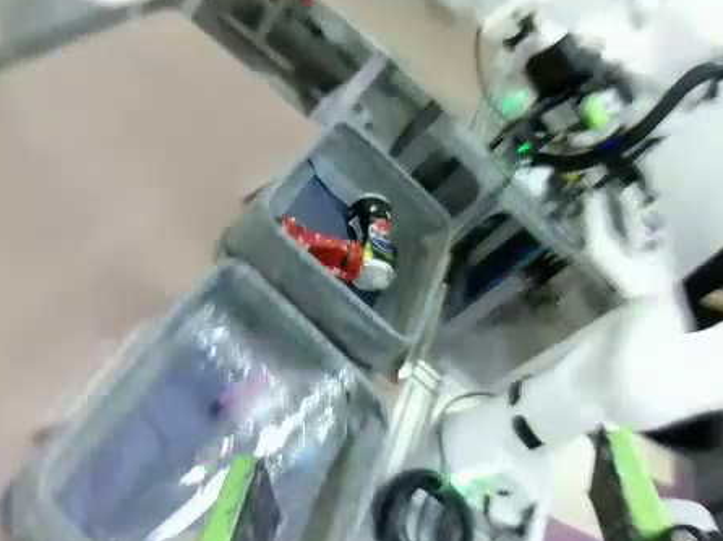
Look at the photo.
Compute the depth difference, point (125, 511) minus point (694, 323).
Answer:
About -1.86 m.
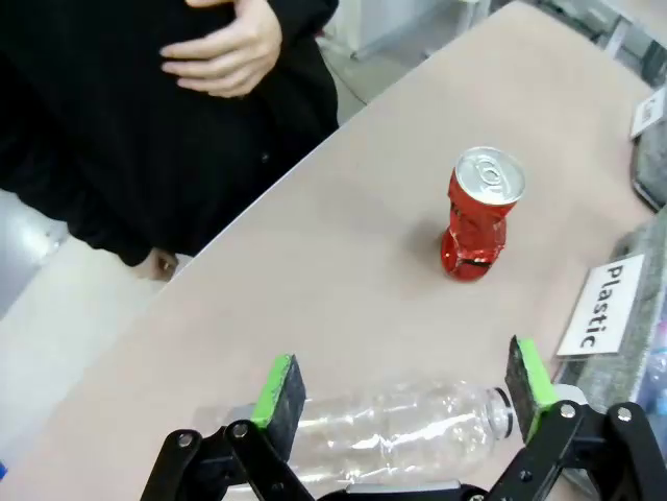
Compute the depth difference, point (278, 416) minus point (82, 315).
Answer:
About -0.98 m.
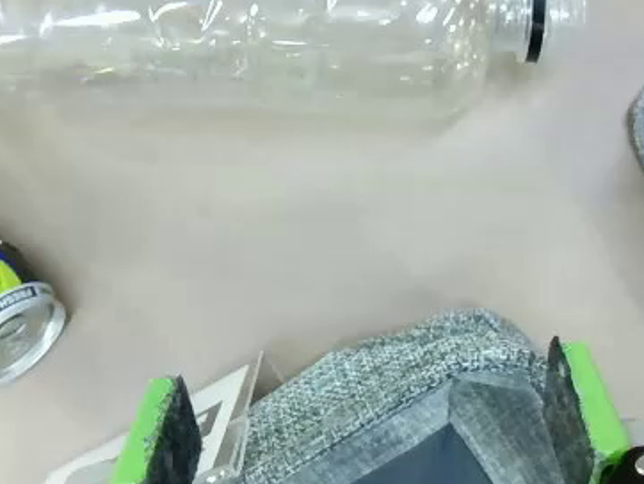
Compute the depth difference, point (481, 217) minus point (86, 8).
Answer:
About 0.05 m.
